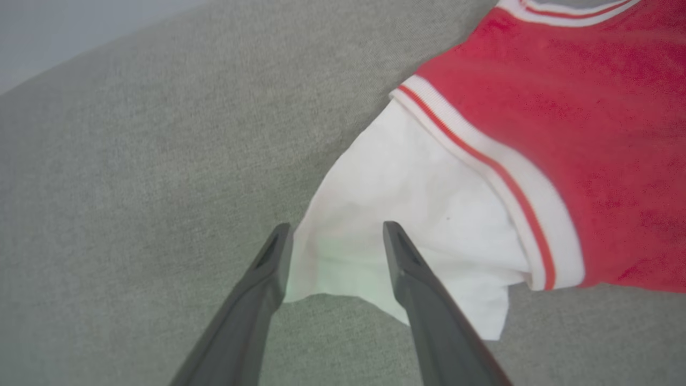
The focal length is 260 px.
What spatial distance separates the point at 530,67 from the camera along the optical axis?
16.9cm

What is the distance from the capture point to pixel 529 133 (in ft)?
0.49

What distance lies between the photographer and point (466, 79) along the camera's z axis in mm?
167

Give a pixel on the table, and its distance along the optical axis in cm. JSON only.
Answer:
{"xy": [134, 161], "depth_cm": 18.7}

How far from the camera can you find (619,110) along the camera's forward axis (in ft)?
0.50

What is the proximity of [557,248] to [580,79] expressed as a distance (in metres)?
0.12

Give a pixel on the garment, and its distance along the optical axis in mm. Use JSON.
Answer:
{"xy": [590, 134], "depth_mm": 152}

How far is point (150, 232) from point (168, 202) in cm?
2.4

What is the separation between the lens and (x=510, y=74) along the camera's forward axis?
0.548 feet

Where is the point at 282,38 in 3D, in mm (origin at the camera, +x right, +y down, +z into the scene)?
(-44, -109, 194)

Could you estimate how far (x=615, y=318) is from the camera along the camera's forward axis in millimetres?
140

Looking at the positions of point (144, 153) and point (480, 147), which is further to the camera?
point (144, 153)

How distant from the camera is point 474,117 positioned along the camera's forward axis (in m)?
0.16

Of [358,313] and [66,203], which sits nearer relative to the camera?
[358,313]

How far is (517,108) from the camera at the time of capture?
0.518 feet

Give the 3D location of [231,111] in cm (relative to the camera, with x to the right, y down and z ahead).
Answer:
(-7.7, -5.2, 18.5)

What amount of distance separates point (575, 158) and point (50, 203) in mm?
362

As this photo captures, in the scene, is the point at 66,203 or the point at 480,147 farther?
the point at 66,203

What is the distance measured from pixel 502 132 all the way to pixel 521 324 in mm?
110
